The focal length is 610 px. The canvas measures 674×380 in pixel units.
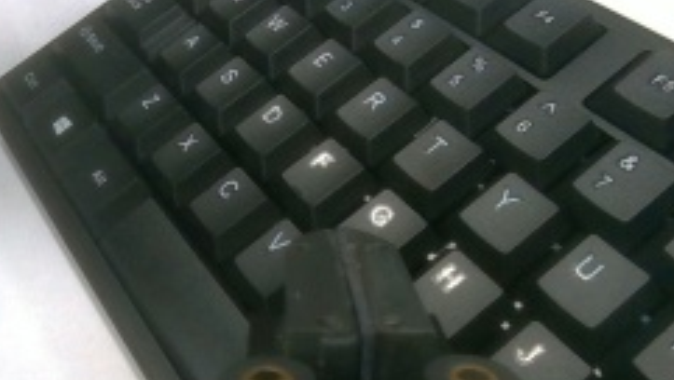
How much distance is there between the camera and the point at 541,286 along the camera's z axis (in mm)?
109

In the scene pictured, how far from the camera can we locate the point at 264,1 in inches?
6.54

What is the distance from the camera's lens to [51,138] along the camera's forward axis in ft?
0.507

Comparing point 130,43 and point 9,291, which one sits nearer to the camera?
point 9,291

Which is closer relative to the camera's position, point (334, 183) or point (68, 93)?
point (334, 183)

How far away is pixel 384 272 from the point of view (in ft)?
0.292

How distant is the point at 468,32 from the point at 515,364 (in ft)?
0.267

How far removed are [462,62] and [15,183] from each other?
0.417 feet

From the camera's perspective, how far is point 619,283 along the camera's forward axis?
0.107m

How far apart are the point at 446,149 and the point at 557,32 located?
38mm

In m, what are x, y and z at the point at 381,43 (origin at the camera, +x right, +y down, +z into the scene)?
(0.010, -0.034, 0.148)

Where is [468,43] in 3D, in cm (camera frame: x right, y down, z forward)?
(3.0, -3.4, 14.7)

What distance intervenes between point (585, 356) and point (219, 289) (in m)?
0.069

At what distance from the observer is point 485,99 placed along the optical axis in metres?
0.134

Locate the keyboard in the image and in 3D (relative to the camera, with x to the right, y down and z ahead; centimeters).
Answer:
[529,183], at (3.8, -0.1, 12.5)

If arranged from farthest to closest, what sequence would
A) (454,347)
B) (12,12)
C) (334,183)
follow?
(12,12) > (334,183) > (454,347)

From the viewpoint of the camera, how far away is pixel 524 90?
0.137 m

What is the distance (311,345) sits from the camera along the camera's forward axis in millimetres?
73
